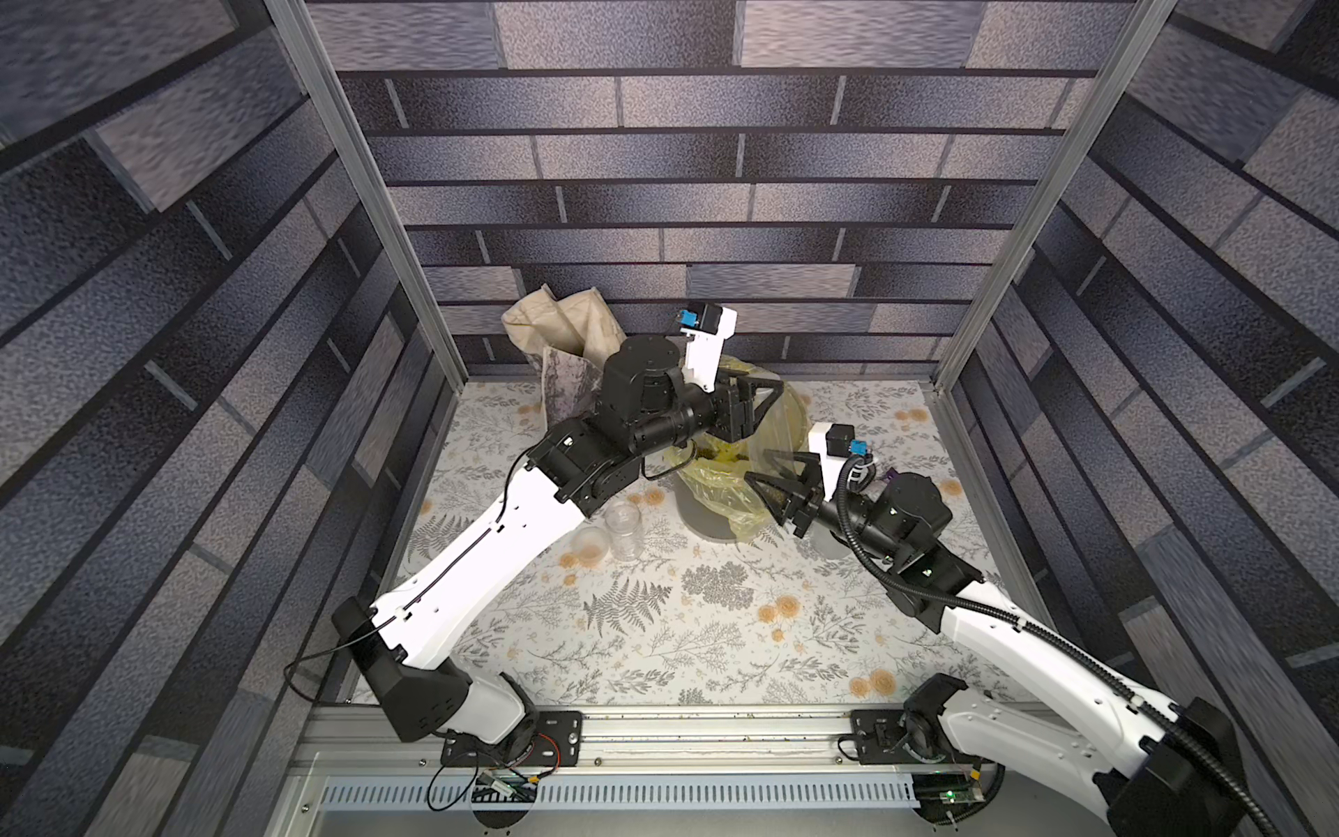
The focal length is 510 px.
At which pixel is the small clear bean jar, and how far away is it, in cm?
(628, 540), 93.9 cm
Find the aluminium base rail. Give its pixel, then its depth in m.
(932, 727), 0.655 m
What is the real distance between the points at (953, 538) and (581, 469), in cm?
82.2
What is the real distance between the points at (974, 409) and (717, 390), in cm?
91.0
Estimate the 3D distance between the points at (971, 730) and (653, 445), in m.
0.520
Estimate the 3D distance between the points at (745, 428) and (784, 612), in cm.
47.1
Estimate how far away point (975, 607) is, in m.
0.510
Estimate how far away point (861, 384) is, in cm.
123.2
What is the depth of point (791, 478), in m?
0.698
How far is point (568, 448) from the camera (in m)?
0.464
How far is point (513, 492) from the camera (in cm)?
45.0
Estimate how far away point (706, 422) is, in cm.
54.5
